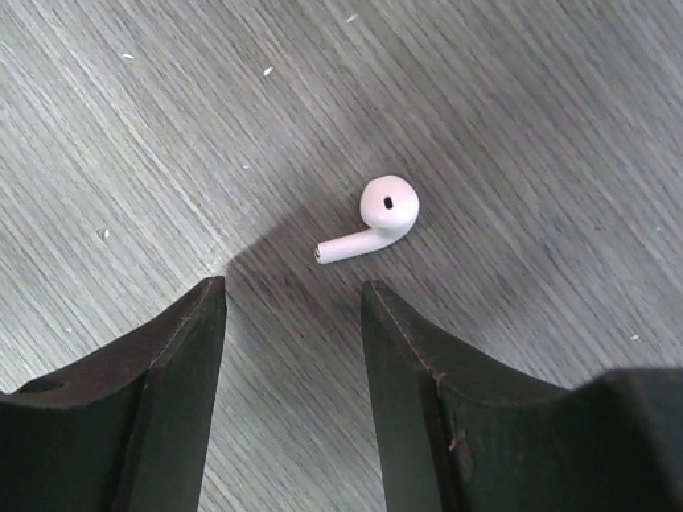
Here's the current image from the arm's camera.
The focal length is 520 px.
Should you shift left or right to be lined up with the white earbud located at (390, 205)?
Right

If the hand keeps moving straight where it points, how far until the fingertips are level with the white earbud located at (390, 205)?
Approximately 0.01 meters

